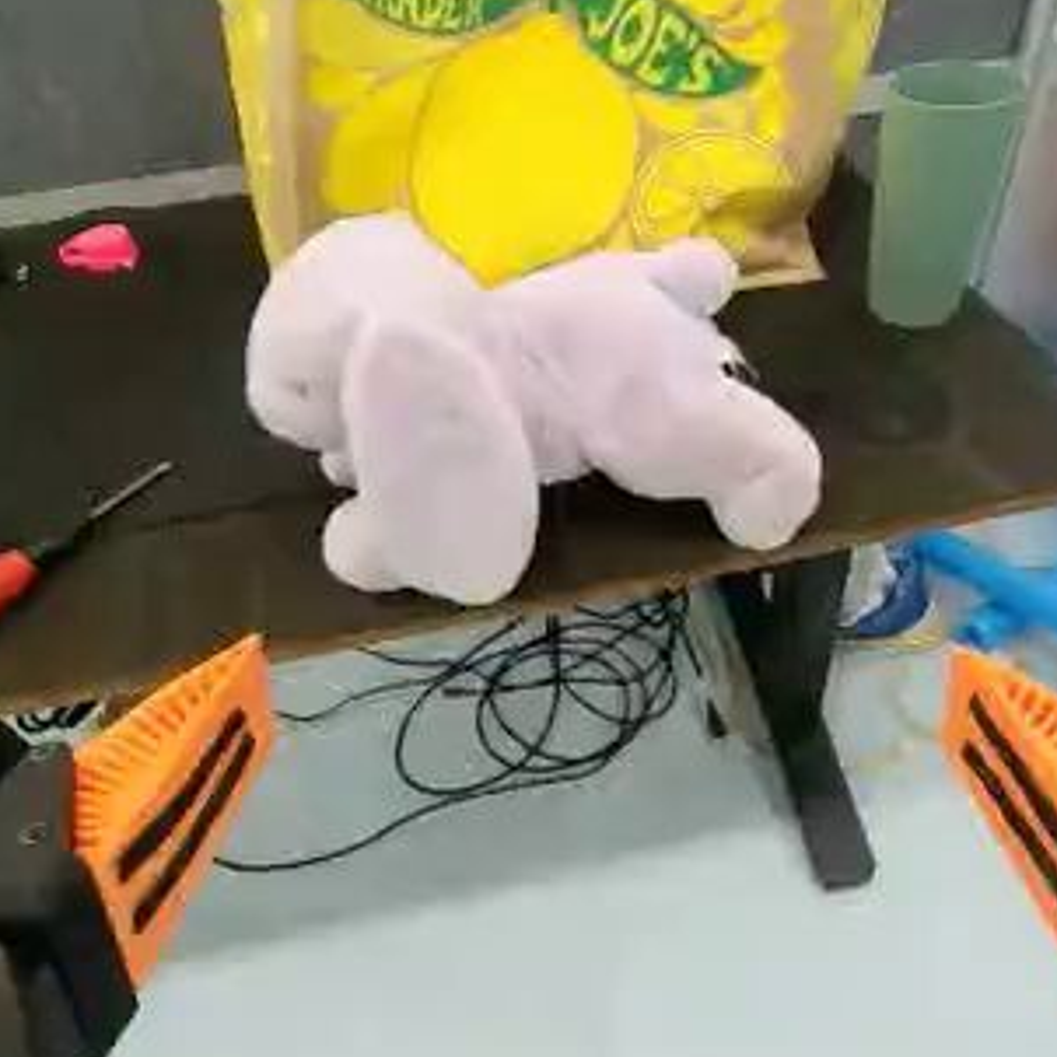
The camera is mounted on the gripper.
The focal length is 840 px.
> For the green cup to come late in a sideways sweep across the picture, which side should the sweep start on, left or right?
left
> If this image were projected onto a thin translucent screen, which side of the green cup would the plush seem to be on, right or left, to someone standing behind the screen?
right
